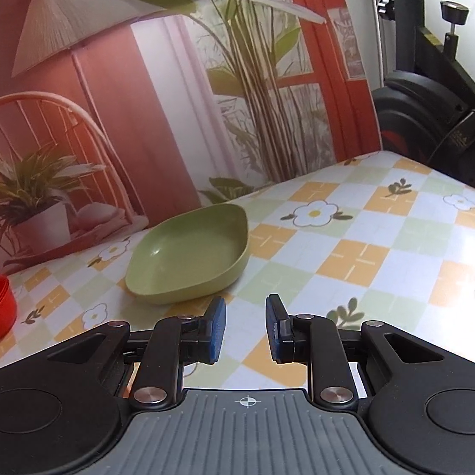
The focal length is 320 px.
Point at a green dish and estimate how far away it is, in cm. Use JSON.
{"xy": [194, 254], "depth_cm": 39.0}
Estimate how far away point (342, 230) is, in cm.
34.0
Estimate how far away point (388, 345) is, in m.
0.073
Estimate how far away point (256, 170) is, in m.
0.614
